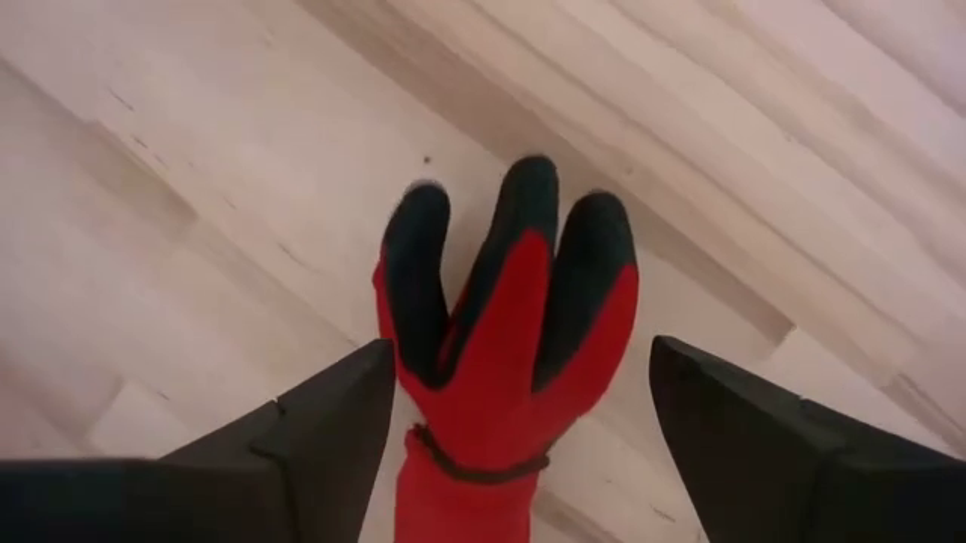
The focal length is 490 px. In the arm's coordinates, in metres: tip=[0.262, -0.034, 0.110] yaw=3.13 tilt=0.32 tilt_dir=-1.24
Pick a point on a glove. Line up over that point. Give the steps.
Glove: at (519, 362)
Going straight down, the gripper lands at: (529, 323)
Error right in the image ≈ -0.003 m
Error up in the image ≈ -0.013 m
Image right, in the arm's axes = (cos(yaw), sin(yaw)) = (cos(3.13), sin(3.13)) = (-1.000, 0.012)
Image up, in the arm's axes = (-sin(yaw), cos(yaw)) = (-0.012, -1.000)
Move = error right × image right + error up × image up = -0.003 × (-1.000, 0.012) + (-0.013) × (-0.012, -1.000) = (0.003, 0.013) m
Target = tip + move = (0.262, -0.034) + (0.003, 0.013) = (0.265, -0.021) m
Length of the move = √(0.003² + 0.013²) = 0.013 m
Already lined up (within 0.02 m)? 0.013 < 0.02, so yes
